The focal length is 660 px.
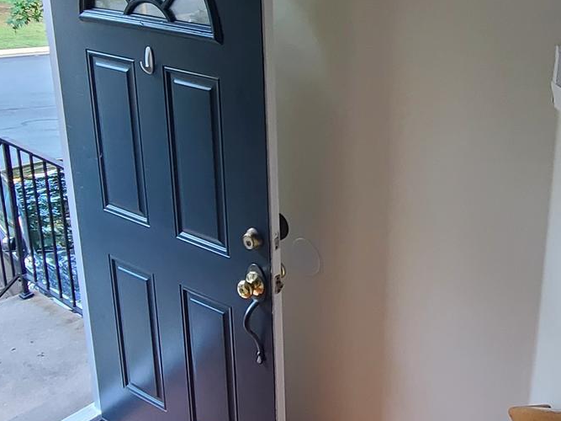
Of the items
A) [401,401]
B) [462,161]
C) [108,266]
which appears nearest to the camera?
[462,161]

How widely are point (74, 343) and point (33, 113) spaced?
2495 mm

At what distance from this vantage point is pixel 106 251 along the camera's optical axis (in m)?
2.52

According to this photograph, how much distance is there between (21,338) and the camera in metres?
3.85

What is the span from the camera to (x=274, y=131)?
179 centimetres

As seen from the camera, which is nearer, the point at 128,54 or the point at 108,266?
the point at 128,54

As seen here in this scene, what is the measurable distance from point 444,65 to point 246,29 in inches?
20.3

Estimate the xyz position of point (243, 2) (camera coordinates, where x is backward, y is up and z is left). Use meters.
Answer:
(-1.68, 0.53, 0.08)

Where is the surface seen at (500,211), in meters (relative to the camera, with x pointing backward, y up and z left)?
(-1.58, 0.00, -0.55)

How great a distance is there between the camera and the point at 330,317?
2171mm

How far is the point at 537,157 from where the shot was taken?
4.75 feet

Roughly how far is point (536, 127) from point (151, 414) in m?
1.81

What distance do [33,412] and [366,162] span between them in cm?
207

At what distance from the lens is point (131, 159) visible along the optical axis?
88.5 inches

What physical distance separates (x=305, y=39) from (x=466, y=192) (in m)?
0.64

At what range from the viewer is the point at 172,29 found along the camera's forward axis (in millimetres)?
1904

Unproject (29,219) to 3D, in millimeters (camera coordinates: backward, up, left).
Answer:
(-4249, -6, 1350)

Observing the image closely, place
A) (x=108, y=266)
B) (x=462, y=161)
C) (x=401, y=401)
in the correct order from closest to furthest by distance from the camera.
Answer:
(x=462, y=161)
(x=401, y=401)
(x=108, y=266)

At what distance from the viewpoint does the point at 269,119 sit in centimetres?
177

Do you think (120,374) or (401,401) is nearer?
(401,401)

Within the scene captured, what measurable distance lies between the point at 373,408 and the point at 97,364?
3.80ft

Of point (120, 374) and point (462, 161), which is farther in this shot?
point (120, 374)

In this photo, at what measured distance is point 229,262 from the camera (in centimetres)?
205
